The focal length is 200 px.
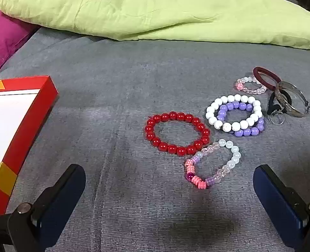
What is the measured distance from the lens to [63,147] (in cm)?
20.3

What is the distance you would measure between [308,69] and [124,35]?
15.32 inches

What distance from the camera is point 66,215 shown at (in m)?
0.08

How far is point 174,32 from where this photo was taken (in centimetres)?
37.0

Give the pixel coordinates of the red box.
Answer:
[8, 143]

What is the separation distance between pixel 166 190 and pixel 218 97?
0.469 feet

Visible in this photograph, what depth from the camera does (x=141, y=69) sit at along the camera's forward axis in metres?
0.30

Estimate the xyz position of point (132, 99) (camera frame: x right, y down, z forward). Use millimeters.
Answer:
(-29, -35, 252)

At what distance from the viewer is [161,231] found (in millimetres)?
140

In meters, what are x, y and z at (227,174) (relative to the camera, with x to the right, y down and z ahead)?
(0.066, 0.046, 0.170)

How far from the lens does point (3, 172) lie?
14.4 centimetres

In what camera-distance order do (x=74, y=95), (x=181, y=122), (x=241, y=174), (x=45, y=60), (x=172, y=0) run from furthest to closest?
(x=172, y=0)
(x=45, y=60)
(x=74, y=95)
(x=181, y=122)
(x=241, y=174)

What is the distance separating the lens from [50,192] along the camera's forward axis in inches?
3.15

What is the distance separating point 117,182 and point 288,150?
18.2 centimetres

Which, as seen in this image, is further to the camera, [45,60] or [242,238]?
[45,60]

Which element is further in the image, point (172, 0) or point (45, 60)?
point (172, 0)

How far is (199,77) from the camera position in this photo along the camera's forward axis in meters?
0.28

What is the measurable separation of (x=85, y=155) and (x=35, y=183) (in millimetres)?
63
